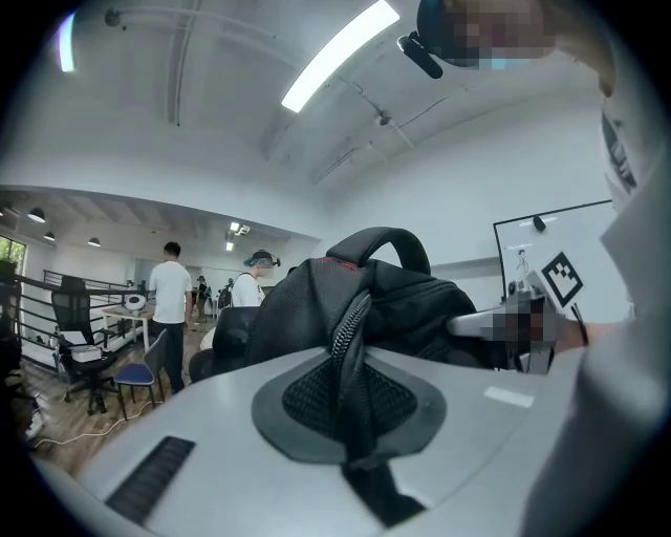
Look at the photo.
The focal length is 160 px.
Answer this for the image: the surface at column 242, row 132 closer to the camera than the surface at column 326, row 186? yes
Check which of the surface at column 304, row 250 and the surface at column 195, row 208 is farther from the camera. the surface at column 304, row 250
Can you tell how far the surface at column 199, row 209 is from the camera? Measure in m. 1.53 metres
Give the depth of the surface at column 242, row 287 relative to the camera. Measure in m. 1.18 metres
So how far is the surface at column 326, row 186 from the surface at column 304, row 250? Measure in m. 1.49 metres
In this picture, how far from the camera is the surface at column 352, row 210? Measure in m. 2.44 metres
